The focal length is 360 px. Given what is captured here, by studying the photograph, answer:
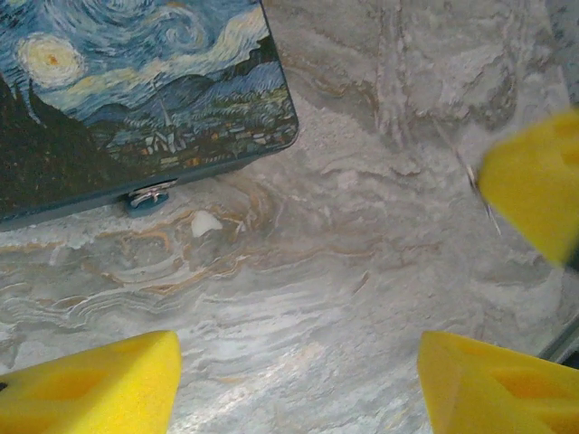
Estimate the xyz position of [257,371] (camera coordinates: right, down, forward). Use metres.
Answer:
(-0.027, 0.114, 0.263)

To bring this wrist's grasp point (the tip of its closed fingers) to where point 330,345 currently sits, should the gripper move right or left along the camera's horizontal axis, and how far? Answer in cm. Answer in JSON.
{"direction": "right", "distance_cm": 2.9}

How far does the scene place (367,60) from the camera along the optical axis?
339mm

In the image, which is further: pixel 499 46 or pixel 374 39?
pixel 499 46

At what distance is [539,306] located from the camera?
0.450 metres

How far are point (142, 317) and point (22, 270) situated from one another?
72mm

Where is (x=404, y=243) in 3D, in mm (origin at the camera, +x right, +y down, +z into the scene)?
(108, 25, 344)

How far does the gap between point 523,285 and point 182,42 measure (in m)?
0.461

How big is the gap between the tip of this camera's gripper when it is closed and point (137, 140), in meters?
0.125

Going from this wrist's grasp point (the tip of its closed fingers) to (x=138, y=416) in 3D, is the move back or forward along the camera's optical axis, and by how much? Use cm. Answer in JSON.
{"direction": "back", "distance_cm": 2.1}

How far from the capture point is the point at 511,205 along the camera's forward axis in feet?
0.402

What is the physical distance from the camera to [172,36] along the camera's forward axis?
0.176m

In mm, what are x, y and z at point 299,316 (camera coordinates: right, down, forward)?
(5, 79, 283)

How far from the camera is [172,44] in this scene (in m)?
0.175

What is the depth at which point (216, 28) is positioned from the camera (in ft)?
0.615

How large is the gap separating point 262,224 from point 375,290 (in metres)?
0.126

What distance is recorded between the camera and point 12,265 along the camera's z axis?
0.198m

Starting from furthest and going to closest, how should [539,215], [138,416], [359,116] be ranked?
[359,116]
[539,215]
[138,416]

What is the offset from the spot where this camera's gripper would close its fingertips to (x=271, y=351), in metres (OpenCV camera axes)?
(-0.018, 0.067, 0.177)

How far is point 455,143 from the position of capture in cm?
39.3

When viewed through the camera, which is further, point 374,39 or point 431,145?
point 431,145

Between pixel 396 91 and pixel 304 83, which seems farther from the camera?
pixel 396 91

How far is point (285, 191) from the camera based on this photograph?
0.286 metres

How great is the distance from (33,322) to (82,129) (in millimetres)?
123

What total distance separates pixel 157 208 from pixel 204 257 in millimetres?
46

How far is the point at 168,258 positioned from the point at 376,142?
0.703ft

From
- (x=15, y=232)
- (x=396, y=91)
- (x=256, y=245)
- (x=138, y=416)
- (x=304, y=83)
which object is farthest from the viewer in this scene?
(x=396, y=91)
